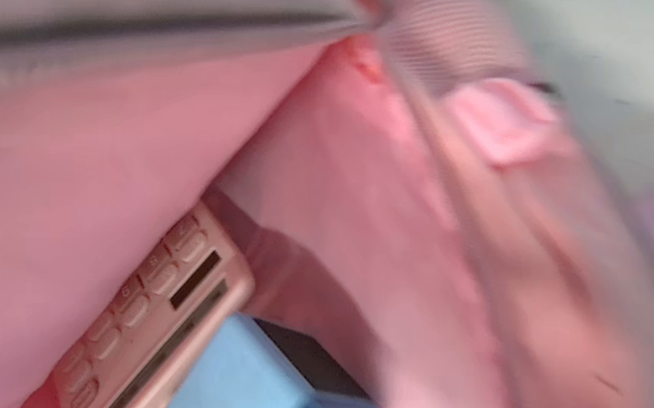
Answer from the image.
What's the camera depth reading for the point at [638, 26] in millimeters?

272 mm.

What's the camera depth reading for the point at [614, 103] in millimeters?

261 mm.

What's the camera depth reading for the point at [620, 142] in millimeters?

252 mm.

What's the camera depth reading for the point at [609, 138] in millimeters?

255 mm.

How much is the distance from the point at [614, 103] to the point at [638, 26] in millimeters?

46 mm.

